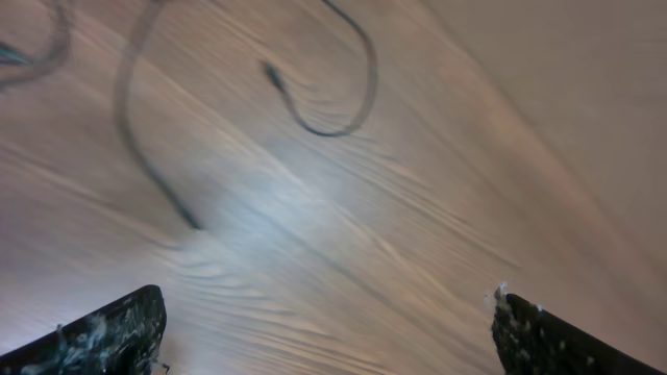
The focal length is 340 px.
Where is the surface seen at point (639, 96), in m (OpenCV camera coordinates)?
(0.468, -0.141, 0.515)

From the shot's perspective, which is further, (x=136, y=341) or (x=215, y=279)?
(x=215, y=279)

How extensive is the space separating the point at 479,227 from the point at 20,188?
2.174 ft

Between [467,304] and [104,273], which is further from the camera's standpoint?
[467,304]

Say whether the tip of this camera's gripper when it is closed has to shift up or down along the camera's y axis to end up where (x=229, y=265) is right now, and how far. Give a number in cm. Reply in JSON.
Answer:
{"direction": "down", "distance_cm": 6.8}

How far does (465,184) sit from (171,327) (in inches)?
20.04

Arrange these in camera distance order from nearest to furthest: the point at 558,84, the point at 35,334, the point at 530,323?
the point at 530,323, the point at 35,334, the point at 558,84

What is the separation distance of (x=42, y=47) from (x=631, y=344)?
1244 mm

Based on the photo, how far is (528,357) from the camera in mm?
82

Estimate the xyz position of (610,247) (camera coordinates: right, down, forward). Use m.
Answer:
(0.641, 0.138, 0.780)

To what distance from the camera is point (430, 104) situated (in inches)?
22.74

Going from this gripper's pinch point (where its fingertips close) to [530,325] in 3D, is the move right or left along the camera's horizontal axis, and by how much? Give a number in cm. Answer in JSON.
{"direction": "right", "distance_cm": 4.7}

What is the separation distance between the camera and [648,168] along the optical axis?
0.616m

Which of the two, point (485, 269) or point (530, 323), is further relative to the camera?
point (485, 269)

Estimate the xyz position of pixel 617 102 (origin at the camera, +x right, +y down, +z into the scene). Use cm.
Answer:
(45.7, -13.8, 54.2)

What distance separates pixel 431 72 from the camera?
0.579 meters

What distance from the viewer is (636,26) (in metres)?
0.441

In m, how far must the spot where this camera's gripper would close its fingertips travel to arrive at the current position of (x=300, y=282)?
0.405

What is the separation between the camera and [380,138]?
53.9 centimetres

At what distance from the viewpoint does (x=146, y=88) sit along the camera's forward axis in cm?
41.0

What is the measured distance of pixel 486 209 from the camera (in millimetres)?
626

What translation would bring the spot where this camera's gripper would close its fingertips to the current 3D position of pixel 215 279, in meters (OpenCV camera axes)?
(-0.154, 0.086, 0.344)

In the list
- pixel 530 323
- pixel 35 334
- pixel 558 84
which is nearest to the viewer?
pixel 530 323

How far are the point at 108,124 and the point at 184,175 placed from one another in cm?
10.1

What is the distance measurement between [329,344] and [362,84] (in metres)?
0.396

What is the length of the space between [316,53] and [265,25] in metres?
0.080

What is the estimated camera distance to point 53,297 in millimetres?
372
